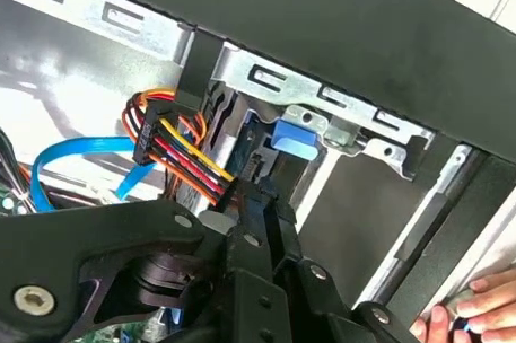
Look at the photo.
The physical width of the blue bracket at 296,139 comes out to 1 centimetre.
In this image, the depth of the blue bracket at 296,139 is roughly 16 centimetres.
